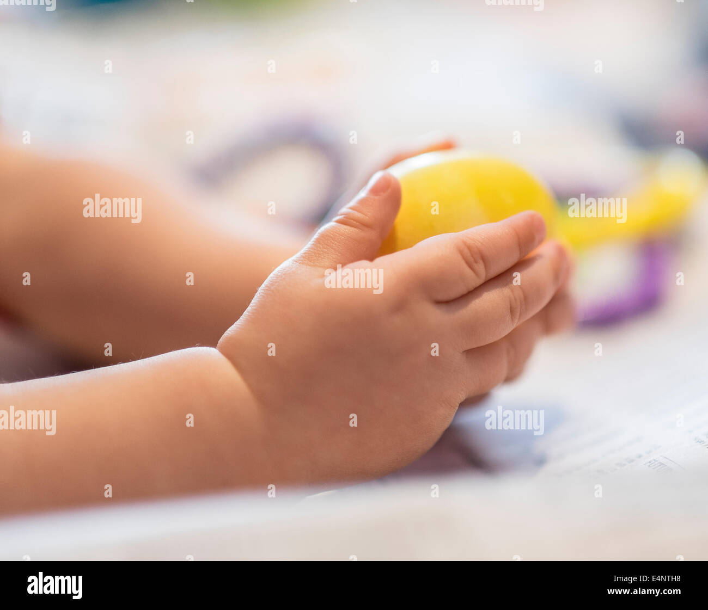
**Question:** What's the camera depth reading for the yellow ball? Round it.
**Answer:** 31cm.

